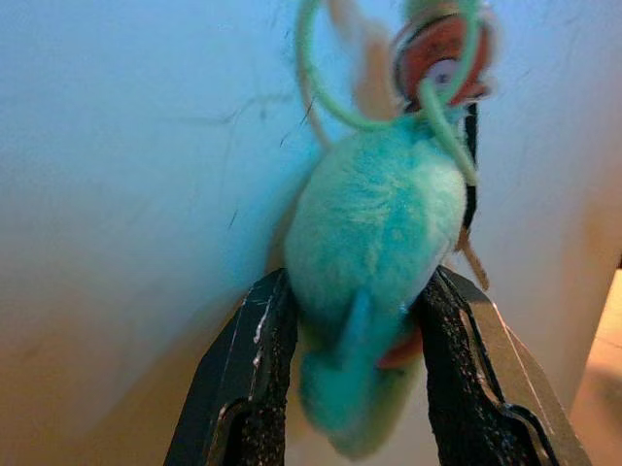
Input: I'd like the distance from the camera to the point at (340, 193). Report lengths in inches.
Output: 3 inches.
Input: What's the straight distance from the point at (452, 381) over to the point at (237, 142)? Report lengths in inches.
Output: 3 inches.
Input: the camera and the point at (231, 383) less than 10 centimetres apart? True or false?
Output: True.
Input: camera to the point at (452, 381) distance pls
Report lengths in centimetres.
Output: 7 centimetres.
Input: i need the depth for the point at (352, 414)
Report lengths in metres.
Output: 0.10 metres.
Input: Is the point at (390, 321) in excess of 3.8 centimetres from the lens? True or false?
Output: True.
